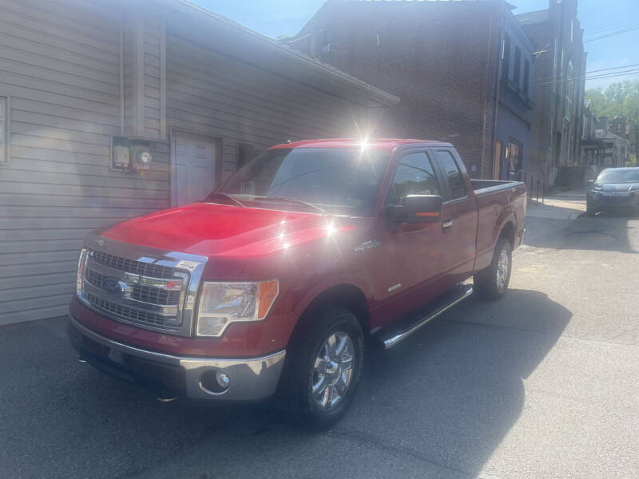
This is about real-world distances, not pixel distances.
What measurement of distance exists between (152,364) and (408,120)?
19.6 m

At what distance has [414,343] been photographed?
16.6ft

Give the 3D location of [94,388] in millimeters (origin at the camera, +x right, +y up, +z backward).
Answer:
(-1762, -1168, -3947)

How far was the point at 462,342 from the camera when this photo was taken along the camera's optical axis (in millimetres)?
5098

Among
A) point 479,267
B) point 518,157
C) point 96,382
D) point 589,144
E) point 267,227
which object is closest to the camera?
point 267,227

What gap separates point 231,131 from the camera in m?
8.23

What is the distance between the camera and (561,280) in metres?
7.73

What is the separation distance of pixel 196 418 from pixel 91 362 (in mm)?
827

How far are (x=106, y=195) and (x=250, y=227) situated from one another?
3.91m

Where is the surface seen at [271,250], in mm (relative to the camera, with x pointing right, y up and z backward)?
(-280, -62, -2914)

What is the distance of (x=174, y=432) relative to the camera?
3338 millimetres

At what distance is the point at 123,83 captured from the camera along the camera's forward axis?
21.2ft

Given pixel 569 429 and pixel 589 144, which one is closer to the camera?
pixel 569 429

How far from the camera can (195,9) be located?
630 cm

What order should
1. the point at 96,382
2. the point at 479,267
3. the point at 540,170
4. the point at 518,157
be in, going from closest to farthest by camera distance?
the point at 96,382 → the point at 479,267 → the point at 518,157 → the point at 540,170

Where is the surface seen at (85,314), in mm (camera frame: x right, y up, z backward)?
(-1537, -495, -3303)

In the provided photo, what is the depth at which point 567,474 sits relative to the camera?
9.31 ft

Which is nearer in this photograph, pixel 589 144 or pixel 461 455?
pixel 461 455

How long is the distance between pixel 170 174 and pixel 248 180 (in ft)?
10.5

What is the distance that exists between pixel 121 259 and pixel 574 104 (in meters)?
46.5

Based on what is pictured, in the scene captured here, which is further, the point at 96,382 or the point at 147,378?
the point at 96,382

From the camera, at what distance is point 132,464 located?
9.75ft

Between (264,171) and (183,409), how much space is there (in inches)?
84.4
